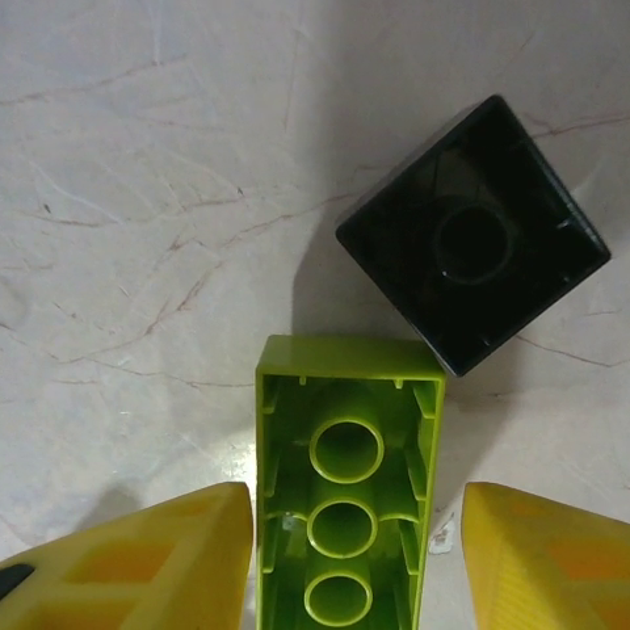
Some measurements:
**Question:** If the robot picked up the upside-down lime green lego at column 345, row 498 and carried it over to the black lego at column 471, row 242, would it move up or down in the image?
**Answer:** Up

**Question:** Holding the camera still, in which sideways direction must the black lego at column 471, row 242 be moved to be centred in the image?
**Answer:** Left

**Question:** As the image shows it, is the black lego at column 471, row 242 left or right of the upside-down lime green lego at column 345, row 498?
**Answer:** Right

